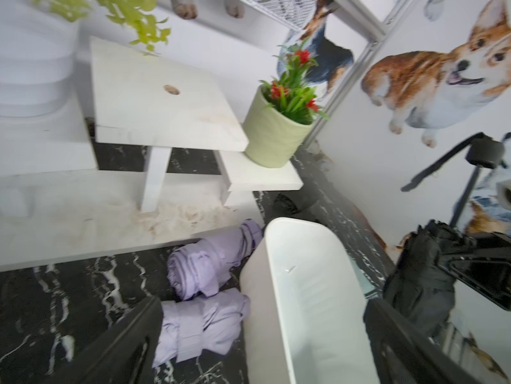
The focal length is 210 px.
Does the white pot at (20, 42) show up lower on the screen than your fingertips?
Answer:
No.
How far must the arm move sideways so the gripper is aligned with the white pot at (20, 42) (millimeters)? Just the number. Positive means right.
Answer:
-189
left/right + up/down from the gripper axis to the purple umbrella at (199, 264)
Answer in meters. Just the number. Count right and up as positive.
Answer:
(-0.096, -0.153)
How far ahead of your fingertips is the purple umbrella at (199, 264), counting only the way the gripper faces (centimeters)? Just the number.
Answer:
17.4
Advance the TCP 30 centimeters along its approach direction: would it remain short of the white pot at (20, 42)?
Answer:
No.
